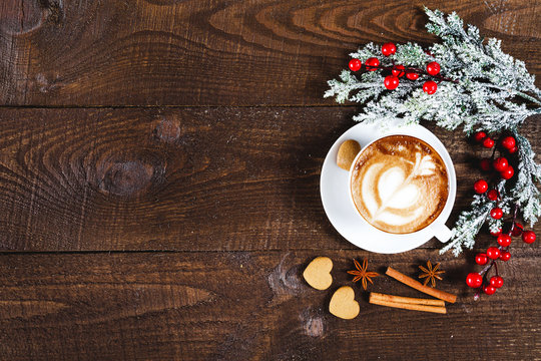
would the heart-shaped cookie seen at <319, 273> be more than 5.8 centimetres across
No.

would the white saucer be more than 20 centimetres across
No.

Find the depth of the white saucer.
77.5 centimetres or so.

